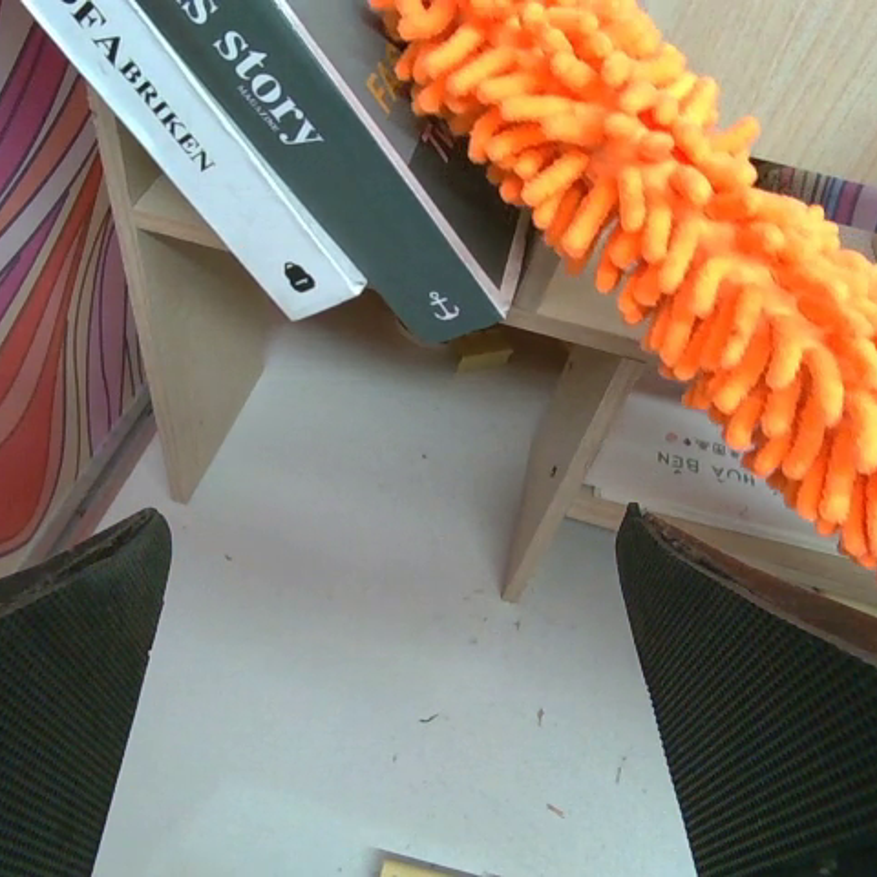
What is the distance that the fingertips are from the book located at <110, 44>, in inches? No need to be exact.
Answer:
7 inches.
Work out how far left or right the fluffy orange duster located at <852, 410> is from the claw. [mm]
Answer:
Right by 123 millimeters.
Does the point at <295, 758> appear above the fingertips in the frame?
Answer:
No.
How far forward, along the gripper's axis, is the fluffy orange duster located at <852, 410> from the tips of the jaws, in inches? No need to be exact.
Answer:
2 inches.
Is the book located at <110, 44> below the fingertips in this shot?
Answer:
No.
